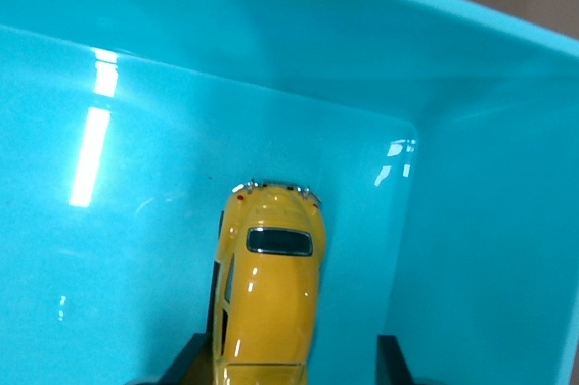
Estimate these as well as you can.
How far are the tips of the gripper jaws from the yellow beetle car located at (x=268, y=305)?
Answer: 29 millimeters.
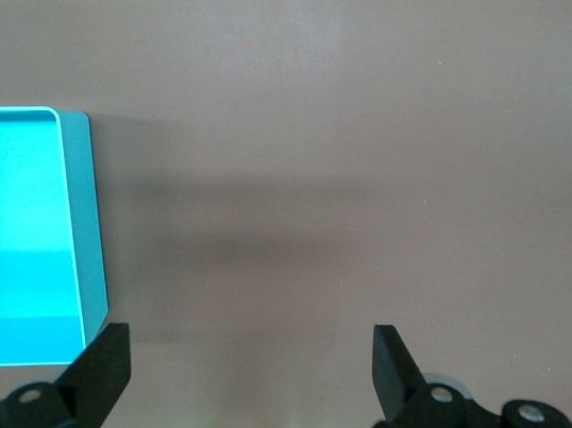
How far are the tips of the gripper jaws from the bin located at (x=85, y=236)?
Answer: 439 millimeters.
